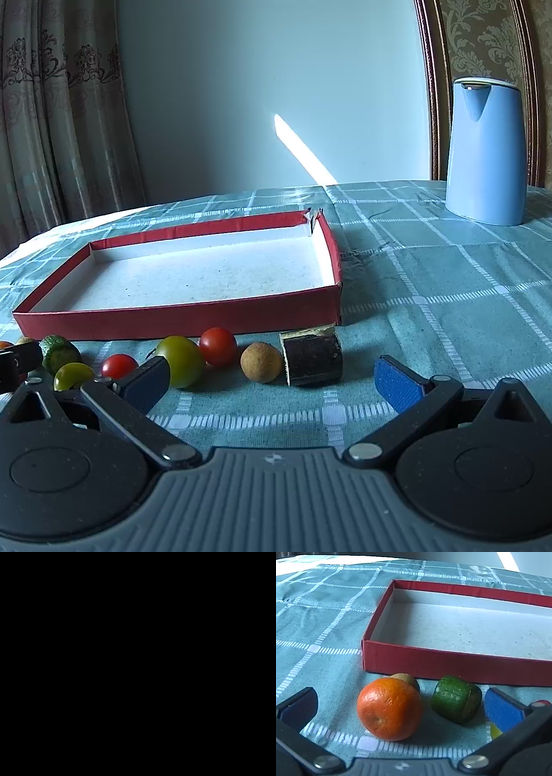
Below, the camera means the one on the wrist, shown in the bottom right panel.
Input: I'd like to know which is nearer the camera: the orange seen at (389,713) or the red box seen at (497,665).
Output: The orange.
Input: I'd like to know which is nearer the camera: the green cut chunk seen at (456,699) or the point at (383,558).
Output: The green cut chunk seen at (456,699).
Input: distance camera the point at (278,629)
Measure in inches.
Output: 11.1 in.
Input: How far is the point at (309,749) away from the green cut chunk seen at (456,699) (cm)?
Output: 12.8 cm.
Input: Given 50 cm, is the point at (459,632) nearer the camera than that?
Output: Yes.
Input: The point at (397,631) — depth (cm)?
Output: 30.0 cm.
